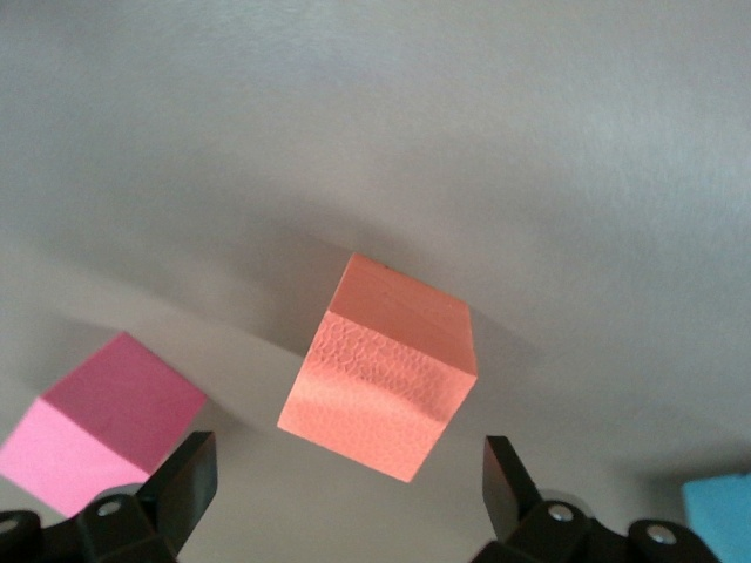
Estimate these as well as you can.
Q1. Is the pink block at [387, 374] small enough across to fit a 40 mm opening? Answer yes or no.
A1. No

Q2. Can you tell me which is farther away, the pink block at [387, 374] or the blue block at [718, 503]?
A2. blue block

Q3. The pink block at [387, 374] — real length in millimeters? Number only.
A3. 82

